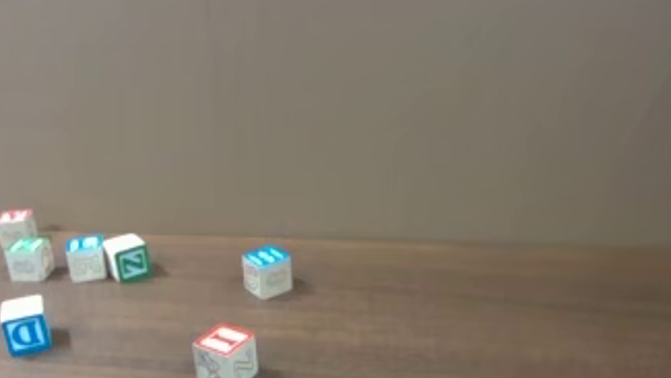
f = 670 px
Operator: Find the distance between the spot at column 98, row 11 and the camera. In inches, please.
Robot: About 23.5 inches
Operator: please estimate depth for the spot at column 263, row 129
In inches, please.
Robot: About 24.1 inches
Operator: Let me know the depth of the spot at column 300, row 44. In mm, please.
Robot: About 581 millimeters
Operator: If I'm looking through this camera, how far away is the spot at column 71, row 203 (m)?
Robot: About 0.675 meters
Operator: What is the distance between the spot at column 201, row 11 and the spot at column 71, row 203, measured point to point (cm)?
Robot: About 24.5 centimeters
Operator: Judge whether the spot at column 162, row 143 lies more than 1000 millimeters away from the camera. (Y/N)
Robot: N
